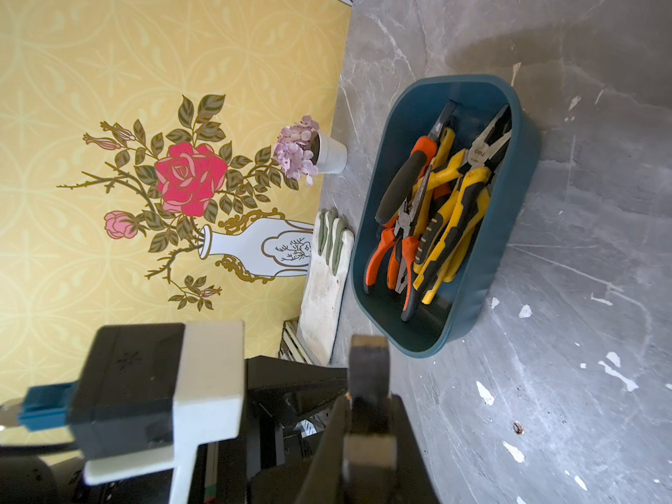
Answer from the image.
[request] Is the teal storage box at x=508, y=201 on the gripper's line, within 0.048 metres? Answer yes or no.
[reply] no
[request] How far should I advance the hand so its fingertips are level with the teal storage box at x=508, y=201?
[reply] Roughly 17.1 centimetres.
